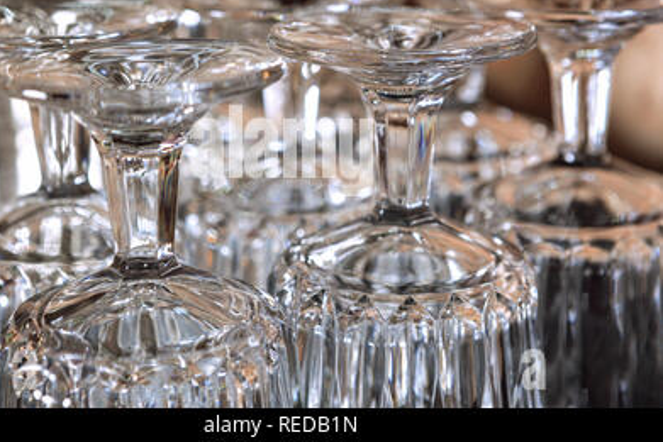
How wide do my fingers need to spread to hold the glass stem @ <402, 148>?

1.6 centimetres

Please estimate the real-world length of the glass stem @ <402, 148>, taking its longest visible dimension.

3.3 centimetres

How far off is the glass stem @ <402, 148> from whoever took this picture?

49.7 centimetres

